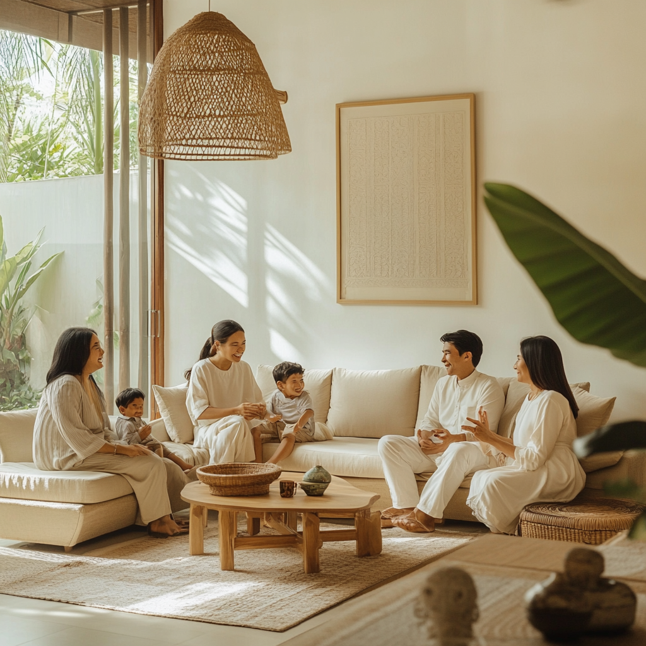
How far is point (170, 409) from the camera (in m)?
5.508
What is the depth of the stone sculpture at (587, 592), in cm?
121.8
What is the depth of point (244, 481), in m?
4.016
